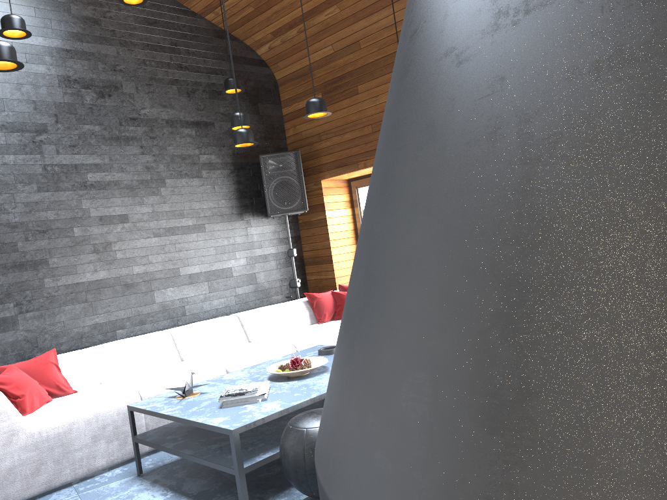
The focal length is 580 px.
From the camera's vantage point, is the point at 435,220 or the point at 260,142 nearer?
the point at 435,220

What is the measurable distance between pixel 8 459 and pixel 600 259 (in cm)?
365

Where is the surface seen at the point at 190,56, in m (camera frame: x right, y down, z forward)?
(-1.55, -2.08, 6.26)

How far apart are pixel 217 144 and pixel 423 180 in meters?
6.04

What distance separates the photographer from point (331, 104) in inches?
256

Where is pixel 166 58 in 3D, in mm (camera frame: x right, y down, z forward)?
(-1752, -1998, 6056)

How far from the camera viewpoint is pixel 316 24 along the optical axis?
6217 millimetres

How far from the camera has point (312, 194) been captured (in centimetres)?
690

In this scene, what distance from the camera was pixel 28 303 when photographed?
16.1 feet

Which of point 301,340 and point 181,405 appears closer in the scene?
point 181,405

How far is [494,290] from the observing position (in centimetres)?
51

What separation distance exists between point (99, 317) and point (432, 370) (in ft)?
17.4

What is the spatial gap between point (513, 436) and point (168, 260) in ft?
18.7

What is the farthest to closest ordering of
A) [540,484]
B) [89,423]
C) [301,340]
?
[301,340] → [89,423] → [540,484]

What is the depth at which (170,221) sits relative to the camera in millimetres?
5918

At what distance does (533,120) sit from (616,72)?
74 mm

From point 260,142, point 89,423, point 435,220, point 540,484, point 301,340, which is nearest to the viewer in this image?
point 540,484

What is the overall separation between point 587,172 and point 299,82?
666 cm

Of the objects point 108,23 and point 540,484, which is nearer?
point 540,484

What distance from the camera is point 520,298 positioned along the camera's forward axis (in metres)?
0.49

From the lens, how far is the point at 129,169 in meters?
5.66

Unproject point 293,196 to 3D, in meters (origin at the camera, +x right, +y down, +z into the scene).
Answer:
(-0.44, -0.58, 6.41)

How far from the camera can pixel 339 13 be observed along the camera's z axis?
5977mm
